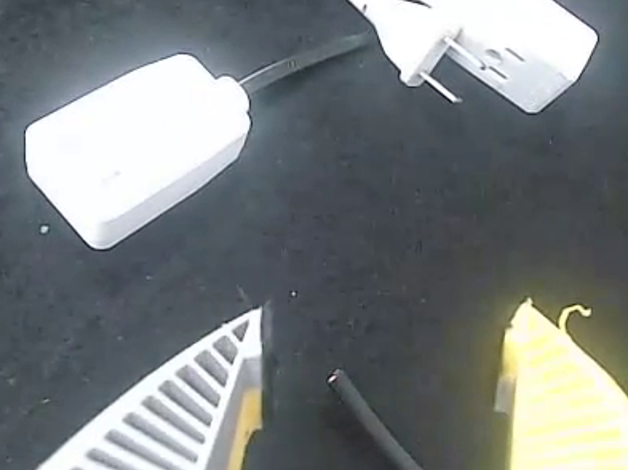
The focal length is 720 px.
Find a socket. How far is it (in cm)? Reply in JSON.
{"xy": [139, 149], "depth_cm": 17.3}
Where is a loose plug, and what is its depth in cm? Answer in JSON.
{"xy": [398, 26], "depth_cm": 21.9}
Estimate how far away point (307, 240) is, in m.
0.197
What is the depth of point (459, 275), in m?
0.208
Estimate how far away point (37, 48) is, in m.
0.196
